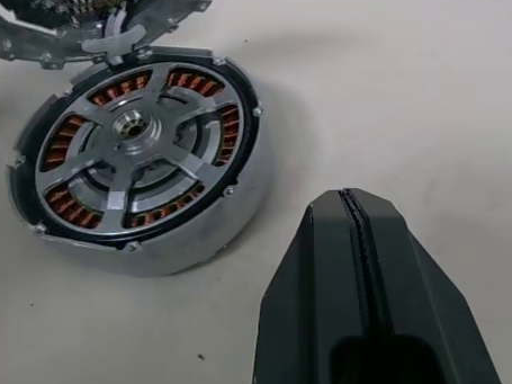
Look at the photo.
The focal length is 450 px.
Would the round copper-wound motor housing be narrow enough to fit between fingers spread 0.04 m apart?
nope
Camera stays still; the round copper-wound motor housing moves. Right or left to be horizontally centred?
right
